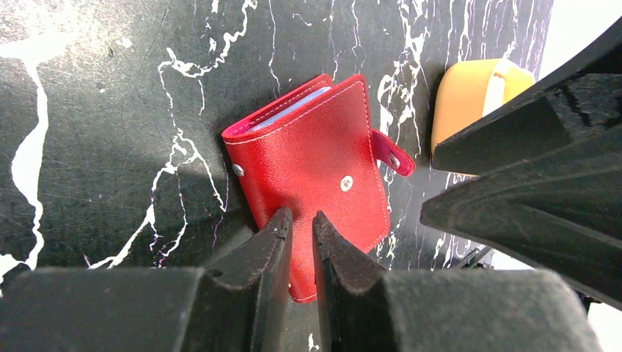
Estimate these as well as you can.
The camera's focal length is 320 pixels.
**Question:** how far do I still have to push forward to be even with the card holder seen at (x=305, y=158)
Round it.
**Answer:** 2 centimetres

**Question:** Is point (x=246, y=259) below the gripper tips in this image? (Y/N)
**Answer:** Y

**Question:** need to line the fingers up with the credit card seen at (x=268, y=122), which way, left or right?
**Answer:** Left

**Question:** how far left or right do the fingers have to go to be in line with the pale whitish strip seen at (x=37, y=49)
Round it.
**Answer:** Left: 7 centimetres

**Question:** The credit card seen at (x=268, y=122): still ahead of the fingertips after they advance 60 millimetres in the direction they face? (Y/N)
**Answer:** N

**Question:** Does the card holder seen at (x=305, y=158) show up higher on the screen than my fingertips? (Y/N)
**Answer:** Y

